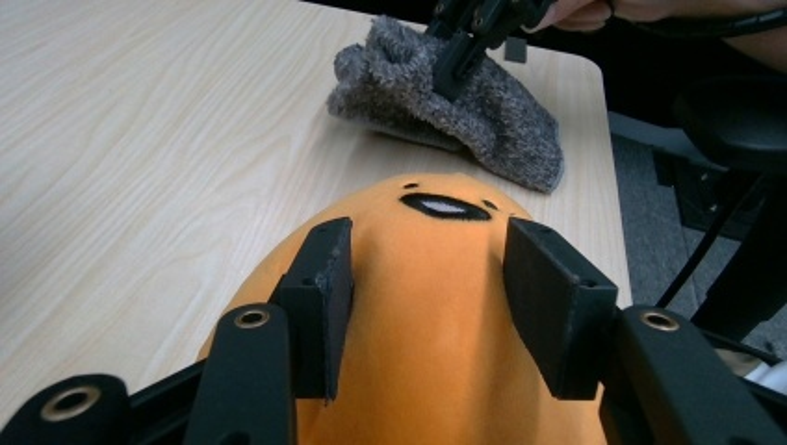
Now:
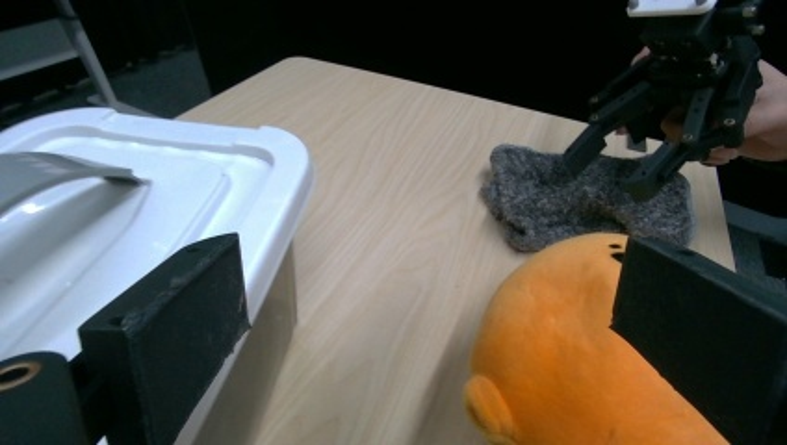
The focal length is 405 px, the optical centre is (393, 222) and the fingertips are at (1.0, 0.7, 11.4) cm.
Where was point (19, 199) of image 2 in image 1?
out of view
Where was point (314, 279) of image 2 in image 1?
[28, 293]
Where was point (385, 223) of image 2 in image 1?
[163, 189]
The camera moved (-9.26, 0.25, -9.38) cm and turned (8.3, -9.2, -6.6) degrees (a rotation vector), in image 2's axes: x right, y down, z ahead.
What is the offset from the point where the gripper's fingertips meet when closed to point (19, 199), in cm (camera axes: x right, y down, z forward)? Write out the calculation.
Match in image 1: out of view, so can't triangulate
Estimated depth ≈ 13.9 cm
Right of the camera ≈ -13.0 cm
Down from the camera ≈ -0.8 cm
From the fingertips = (right, down, depth) − fingertips = (-13.0, -0.8, 13.9) − (1.0, 0.7, 11.4) = (-14.0, -1.5, 2.5) cm
If I closed now, would that point be between the fingertips? no
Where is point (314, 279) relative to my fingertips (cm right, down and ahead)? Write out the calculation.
Match in image 1: (28, 293)
Lens distortion: small
Corrected for the turn = (28, 293) rotated by (-8.3, 9.2, 6.6) degrees = (116, 307)
Disparity in x = 116 − 314 = -198 px
Pixels from centre = 116 − 393 = -277 px
Depth = (focal length × move right − pixels from centre × move ahead) / disparity = (405 × (-9.26) − (-277) × (-9.38)) / (-198) = (-3750.3 − 2598.26) / (-198) = -6348.56 / (-198) = 32.1 cm
Right of the camera = (x − centre x) × depth / focal length = (314 − 393) × 32.1 / 405 = -6.3 cm
Down from the camera = (y − centre y) × depth / focal length = (279 − 222) × 32.1 / 405 = 4.5 cm
From the fingertips = (right, down, depth) − fingertips = (-6.3, 4.5, 32.1) − (1.0, 0.7, 11.4) = (-7.3, 3.8, 20.7) cm
If I closed now, would that point be between the fingertips? no
